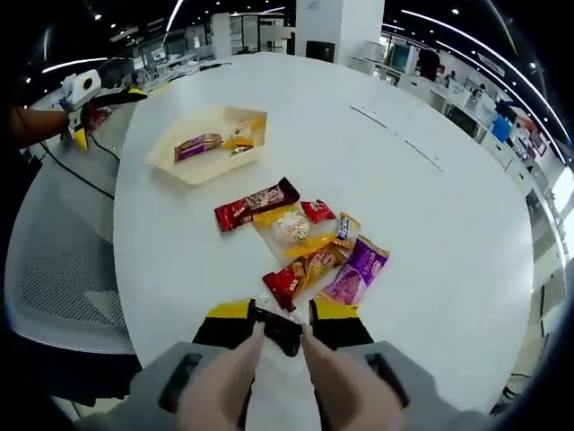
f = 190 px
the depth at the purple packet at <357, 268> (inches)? Looks like 6.5 in.
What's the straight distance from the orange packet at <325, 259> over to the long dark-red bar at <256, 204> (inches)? Roughly 3.8 in in a straight line.
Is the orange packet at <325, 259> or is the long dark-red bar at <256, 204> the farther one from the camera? Probably the long dark-red bar.
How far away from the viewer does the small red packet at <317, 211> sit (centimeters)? It's roughly 20.6 cm from the lens.
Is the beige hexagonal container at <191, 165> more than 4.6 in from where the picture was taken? yes
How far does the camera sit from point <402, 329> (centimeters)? I'd say 13.7 cm.
